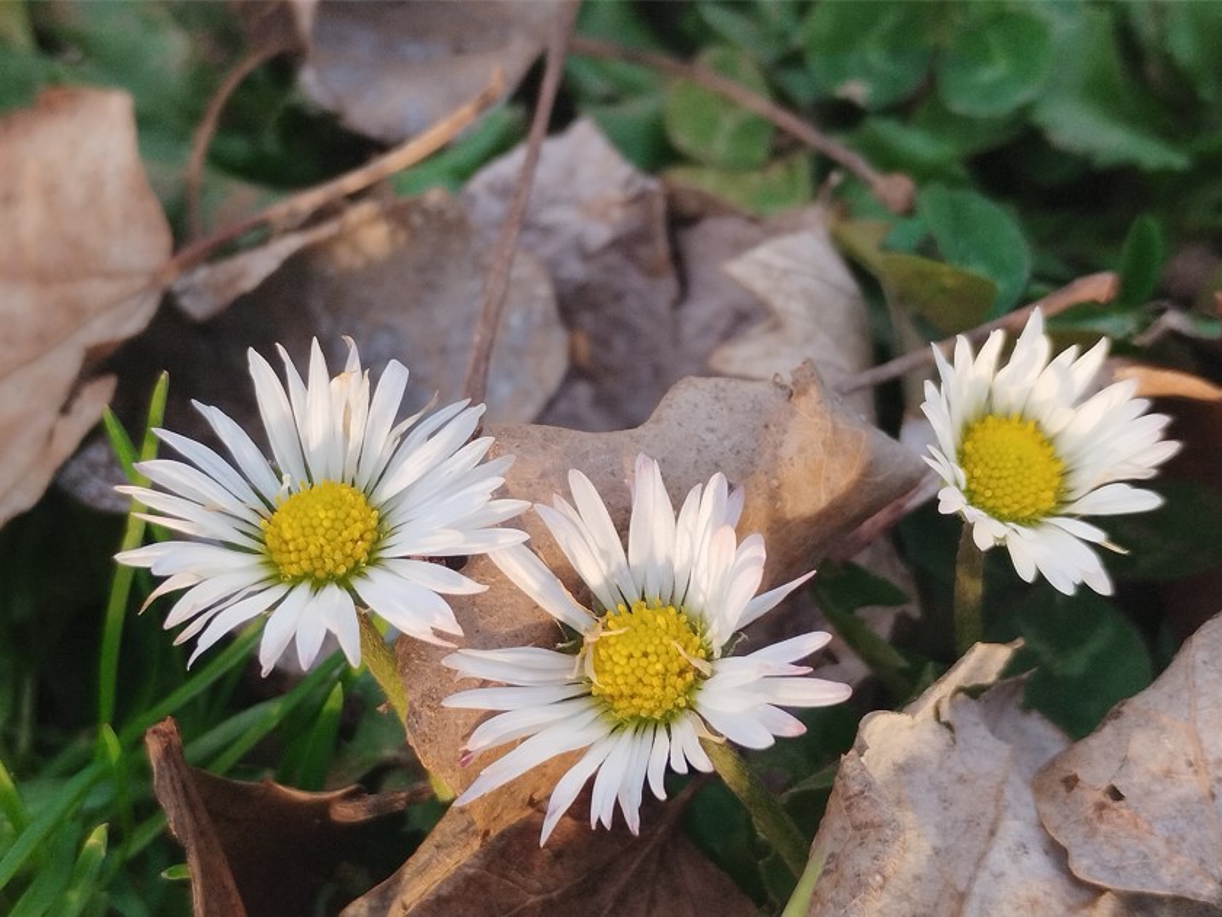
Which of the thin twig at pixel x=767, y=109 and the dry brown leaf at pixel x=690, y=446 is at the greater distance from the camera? The thin twig.
